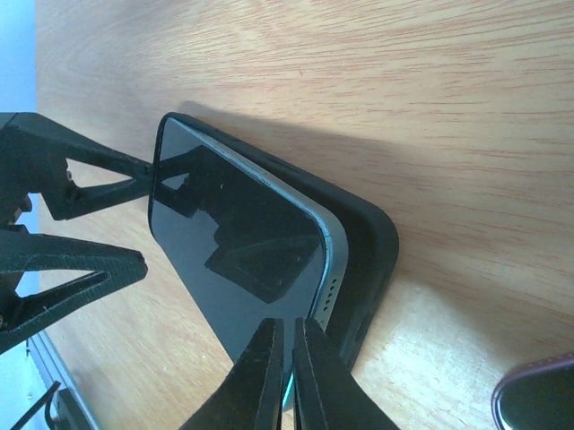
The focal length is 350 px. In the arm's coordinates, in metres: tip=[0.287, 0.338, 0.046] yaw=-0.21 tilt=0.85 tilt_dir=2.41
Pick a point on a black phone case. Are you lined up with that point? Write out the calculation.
Black phone case: pixel (369, 228)
Going straight down, the gripper lands at: (338, 315)
Error right in the image ≈ 0.006 m
Error up in the image ≈ 0.028 m
Image right, in the arm's axes = (cos(yaw), sin(yaw)) = (cos(-0.21), sin(-0.21)) = (0.978, -0.208)
Image up, in the arm's axes = (-sin(yaw), cos(yaw)) = (0.208, 0.978)
Move = error right × image right + error up × image up = 0.006 × (0.978, -0.208) + 0.028 × (0.208, 0.978) = (0.012, 0.026) m
Target = tip + move = (0.287, 0.338) + (0.012, 0.026) = (0.299, 0.364) m
Distance to move = √(0.012² + 0.026²) = 0.029 m
Lined up (within 0.02 m)? 0.029 ≥ 0.02, so no
